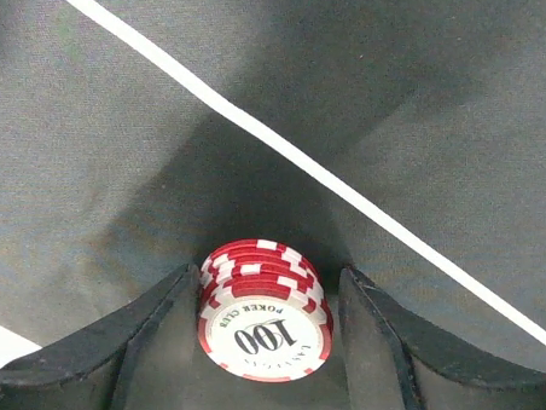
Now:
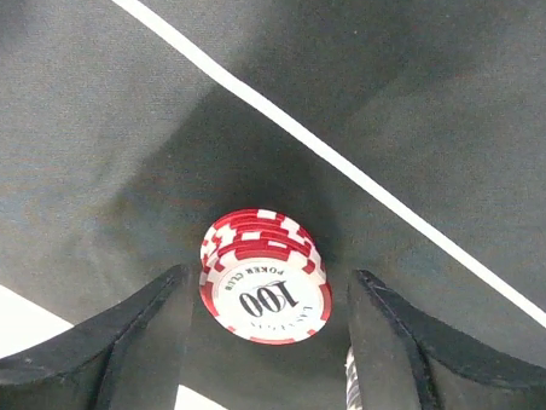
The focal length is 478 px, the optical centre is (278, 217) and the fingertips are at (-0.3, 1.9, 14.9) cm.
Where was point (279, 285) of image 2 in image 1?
[277, 323]
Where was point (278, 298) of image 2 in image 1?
[275, 336]
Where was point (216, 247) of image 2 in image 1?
[213, 279]
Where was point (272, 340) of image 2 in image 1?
[267, 378]
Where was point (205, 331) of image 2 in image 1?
[203, 364]
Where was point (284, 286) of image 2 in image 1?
[282, 324]
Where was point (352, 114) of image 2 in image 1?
[356, 141]
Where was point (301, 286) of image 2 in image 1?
[300, 325]
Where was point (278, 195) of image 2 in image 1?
[278, 225]
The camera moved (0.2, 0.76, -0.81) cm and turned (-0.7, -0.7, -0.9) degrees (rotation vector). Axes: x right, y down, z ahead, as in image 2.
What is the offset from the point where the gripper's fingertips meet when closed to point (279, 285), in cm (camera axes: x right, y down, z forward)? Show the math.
Same point in image 1: (277, 323)
Lens distortion: small
With the camera's turn undone = (277, 323) rotated by (0.7, 0.7, 0.9) degrees = (281, 317)
Shift in y = 317 - 285 = 32 px
Pixels from centre = 317 - 217 = 100 px
Depth = (focal length · move down - pixels from centre · move ahead) / shift = (478 · 0.76 - 100 · (-0.81)) / 32 = (363.28 - (-81)) / 32 = 444.28 / 32 = 13.9 cm
Right of the camera = (x - centre x) · depth / focal length = (279 - 278) · 13.9 / 478 = 0.0 cm
Down from the camera = (y - centre y) · depth / focal length = (285 - 217) · 13.9 / 478 = 2.0 cm
Offset = (right, down, depth) - fingertips = (0.0, 2.0, 13.9) - (-0.3, 1.9, 14.9) = (0.3, 0.1, -1.0) cm
Would the fingertips close on that exact spot? yes
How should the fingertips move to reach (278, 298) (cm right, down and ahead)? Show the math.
Same point in image 1: (275, 336)
Lens distortion: small
With the camera's turn undone = (275, 336) rotated by (0.7, 0.7, 0.9) degrees = (279, 330)
Shift in y = 330 - 298 = 32 px
Pixels from centre = 330 - 217 = 113 px
Depth = (focal length · move down - pixels from centre · move ahead) / shift = (478 · 0.76 - 113 · (-0.81)) / 32 = (363.28 - (-91.53)) / 32 = 454.81 / 32 = 14.2 cm
Right of the camera = (x - centre x) · depth / focal length = (278 - 278) · 14.2 / 478 = 0.0 cm
Down from the camera = (y - centre y) · depth / focal length = (298 - 217) · 14.2 / 478 = 2.4 cm
Offset = (right, down, depth) - fingertips = (0.0, 2.4, 14.2) - (-0.3, 1.9, 14.9) = (0.3, 0.5, -0.7) cm
Would the fingertips close on that exact spot? yes
